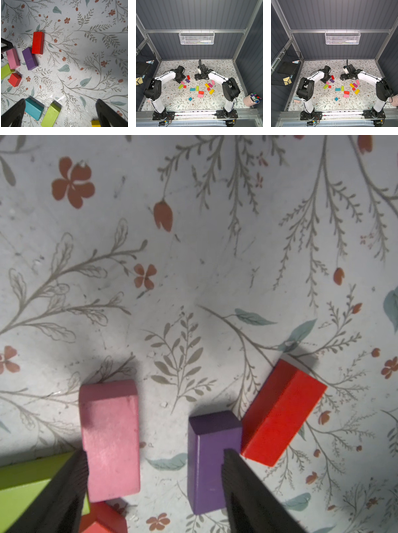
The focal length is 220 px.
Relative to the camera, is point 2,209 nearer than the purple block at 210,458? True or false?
true
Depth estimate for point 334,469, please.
~21.4 cm
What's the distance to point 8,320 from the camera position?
~8.3 cm
